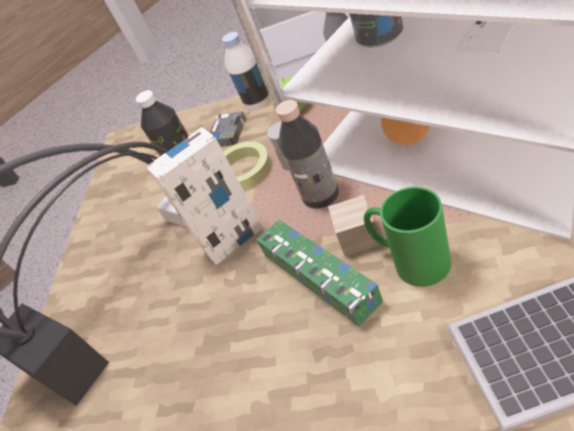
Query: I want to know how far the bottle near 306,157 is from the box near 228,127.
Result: Approx. 310 millimetres.
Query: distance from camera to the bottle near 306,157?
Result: Approx. 770 millimetres.
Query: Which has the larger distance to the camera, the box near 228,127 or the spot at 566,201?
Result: The box near 228,127.
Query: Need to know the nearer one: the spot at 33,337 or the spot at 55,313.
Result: The spot at 33,337.
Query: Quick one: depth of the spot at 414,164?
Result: Approx. 835 millimetres.
